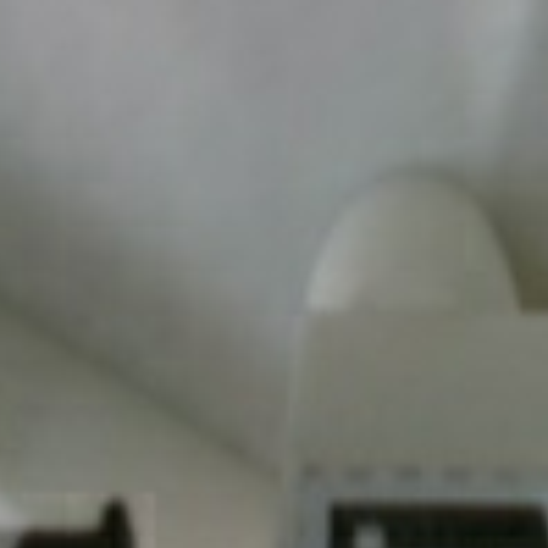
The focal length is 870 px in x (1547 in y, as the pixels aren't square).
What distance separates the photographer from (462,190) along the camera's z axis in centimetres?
12.5

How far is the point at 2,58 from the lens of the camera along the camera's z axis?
0.13 meters

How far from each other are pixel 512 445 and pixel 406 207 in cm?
3.9

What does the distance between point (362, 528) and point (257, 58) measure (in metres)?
0.06

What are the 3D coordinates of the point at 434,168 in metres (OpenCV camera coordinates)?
(0.023, -0.008, 0.125)

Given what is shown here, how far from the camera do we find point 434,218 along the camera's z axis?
4.71 inches

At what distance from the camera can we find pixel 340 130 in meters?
0.12

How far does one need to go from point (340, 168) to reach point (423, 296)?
0.02 m

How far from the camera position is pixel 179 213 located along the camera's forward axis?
13.0cm

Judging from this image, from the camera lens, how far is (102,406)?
131mm

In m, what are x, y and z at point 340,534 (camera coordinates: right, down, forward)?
(0.006, 0.013, 0.079)

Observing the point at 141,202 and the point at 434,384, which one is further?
the point at 141,202

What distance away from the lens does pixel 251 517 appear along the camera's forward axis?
0.13m

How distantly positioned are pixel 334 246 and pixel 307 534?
0.05 metres

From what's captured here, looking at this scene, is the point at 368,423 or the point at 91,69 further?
the point at 91,69

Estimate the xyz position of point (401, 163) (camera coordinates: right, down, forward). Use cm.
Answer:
(1.8, -0.9, 12.5)

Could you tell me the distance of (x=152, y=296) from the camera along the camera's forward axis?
13.3cm

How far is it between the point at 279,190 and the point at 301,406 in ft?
0.13

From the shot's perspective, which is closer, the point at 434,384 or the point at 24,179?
the point at 434,384

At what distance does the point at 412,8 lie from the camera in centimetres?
12.1

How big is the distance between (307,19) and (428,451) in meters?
0.05
